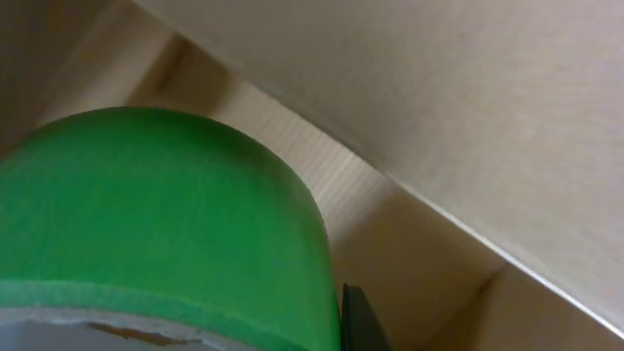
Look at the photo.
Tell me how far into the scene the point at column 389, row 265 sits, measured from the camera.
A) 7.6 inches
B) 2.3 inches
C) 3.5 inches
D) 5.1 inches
A
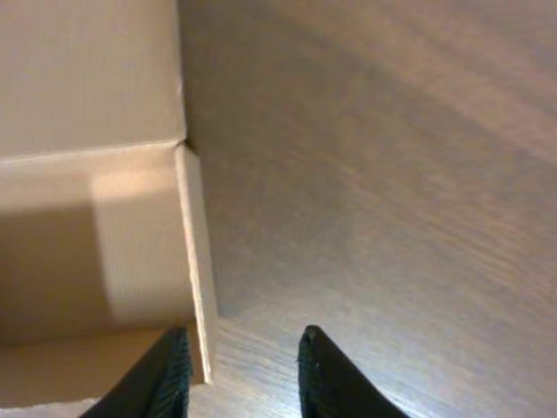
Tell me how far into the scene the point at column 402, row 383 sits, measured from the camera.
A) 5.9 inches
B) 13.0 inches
B
